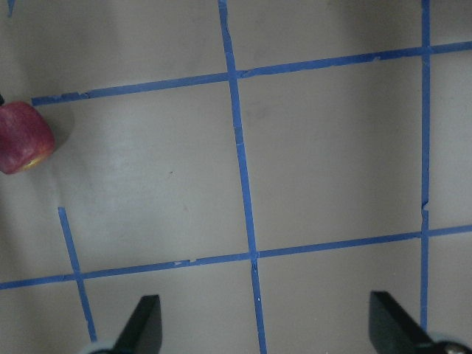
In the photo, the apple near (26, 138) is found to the left of the gripper.
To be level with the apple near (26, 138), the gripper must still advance 221 millimetres.
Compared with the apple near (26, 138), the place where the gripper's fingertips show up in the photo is lower.
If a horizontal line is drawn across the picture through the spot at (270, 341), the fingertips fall above it.
